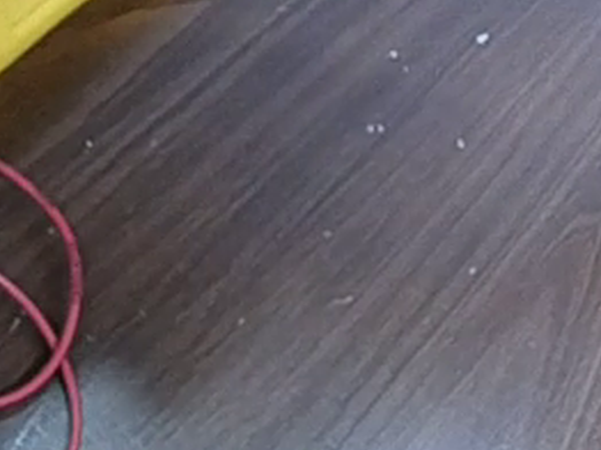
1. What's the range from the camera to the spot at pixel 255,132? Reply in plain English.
The depth of the spot at pixel 255,132 is 281 mm.
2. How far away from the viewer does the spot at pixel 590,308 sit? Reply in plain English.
The spot at pixel 590,308 lies at roughly 305 mm from the camera.
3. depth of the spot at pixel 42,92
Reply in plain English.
Seen from the camera, the spot at pixel 42,92 lies at a depth of 254 mm.
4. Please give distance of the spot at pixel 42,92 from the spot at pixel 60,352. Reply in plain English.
The estimated distance from the spot at pixel 60,352 to the spot at pixel 42,92 is 95 mm.
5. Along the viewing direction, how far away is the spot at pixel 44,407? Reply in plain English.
In this image, the depth of the spot at pixel 44,407 is roughly 203 mm.
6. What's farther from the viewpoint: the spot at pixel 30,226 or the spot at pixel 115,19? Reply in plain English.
Of the pair the spot at pixel 30,226 and the spot at pixel 115,19, the one farther out is the spot at pixel 115,19.
